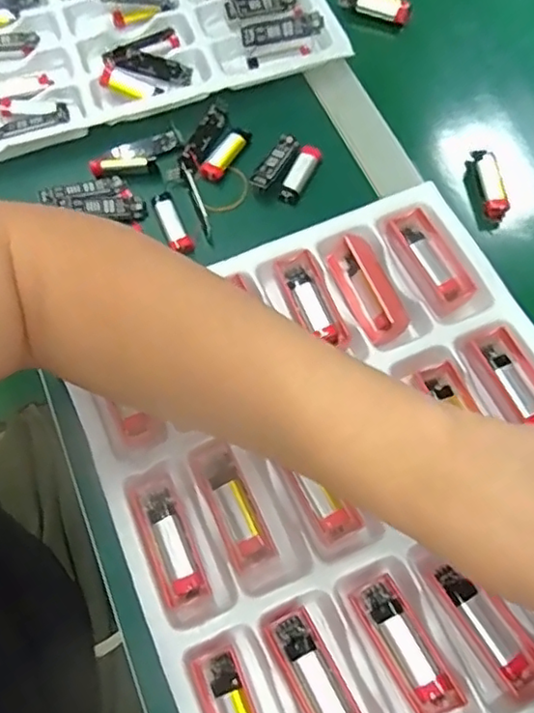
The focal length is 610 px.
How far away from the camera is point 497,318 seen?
0.44 metres

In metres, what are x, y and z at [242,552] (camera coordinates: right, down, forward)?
(-0.015, 0.122, 0.371)

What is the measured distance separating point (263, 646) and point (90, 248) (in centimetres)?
23.9

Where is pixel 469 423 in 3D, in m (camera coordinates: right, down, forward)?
(0.083, 0.028, 0.257)

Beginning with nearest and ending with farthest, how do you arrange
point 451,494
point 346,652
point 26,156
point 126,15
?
point 451,494
point 346,652
point 26,156
point 126,15

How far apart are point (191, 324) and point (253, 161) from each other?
28.5cm

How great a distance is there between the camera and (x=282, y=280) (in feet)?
1.50

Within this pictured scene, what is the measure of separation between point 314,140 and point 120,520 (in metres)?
0.35

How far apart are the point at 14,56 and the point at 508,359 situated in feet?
1.63

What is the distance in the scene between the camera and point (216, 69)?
0.55 metres

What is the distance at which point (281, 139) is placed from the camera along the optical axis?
0.53 meters

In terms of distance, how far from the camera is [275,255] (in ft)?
1.51

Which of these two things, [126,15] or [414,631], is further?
[126,15]

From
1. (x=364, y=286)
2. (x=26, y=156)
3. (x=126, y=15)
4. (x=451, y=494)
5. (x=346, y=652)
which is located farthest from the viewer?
(x=126, y=15)

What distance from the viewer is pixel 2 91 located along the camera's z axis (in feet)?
1.77

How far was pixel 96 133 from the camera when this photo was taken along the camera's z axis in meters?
0.52

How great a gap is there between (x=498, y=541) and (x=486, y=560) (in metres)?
0.01

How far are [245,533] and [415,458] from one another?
0.527ft

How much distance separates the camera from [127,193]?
49.8cm

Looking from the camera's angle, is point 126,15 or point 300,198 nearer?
point 300,198

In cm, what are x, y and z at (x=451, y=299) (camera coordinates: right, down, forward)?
(13.1, -4.0, 45.5)

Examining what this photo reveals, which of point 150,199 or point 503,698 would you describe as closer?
point 503,698

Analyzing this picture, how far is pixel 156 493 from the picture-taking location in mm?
385
